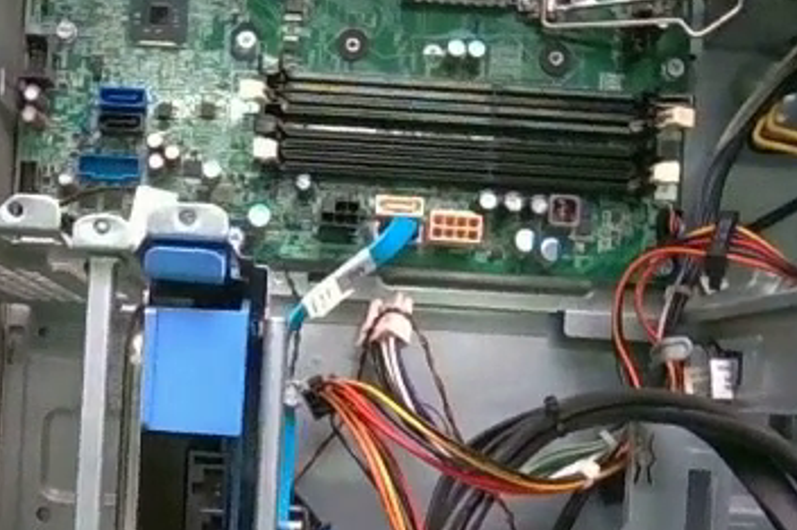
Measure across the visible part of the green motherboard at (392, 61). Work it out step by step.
Physical span ≈ 24.8 cm
Edge pixels: (26, 61), (689, 61)
Span in pixels = 689 - 26 = 663 px
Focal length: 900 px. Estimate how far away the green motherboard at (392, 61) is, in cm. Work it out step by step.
Distance from the camera = focal length * physical span / span in pixels = 900 * 24.8 / 663 = 33.7 cm
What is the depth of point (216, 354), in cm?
19.3
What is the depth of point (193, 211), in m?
0.19
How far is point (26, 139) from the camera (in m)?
0.34
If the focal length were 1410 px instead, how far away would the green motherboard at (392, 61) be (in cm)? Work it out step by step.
Distance from the camera = focal length * physical span / span in pixels = 1410 * 24.8 / 663 = 52.7 cm
